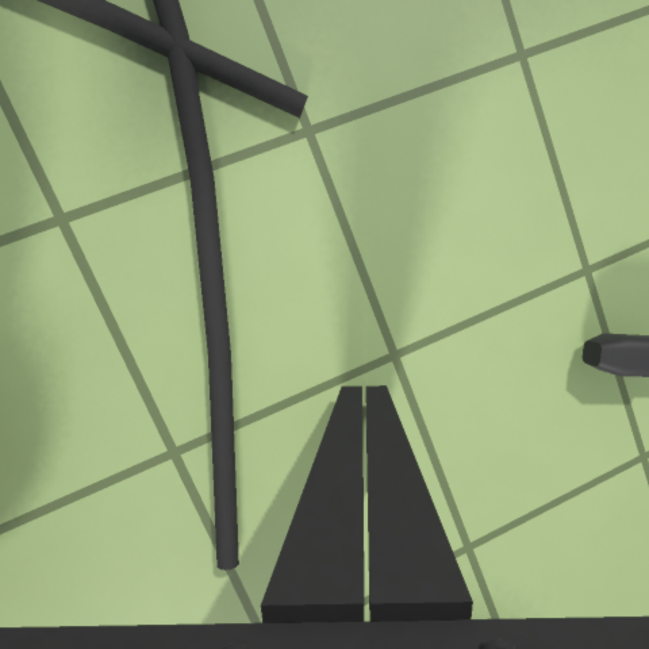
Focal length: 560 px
lateral and vertical fingertip move to the plug (cm) = right by 7.3 and up by 1.0
lateral and vertical fingertip move to the surface at [68, 41] (cm) = left by 6.3 and up by 8.3
lateral and vertical fingertip move to the surface at [187, 195] (cm) = left by 4.0 and up by 5.1
fingertips to the plug along approach axis (cm) = 1.0
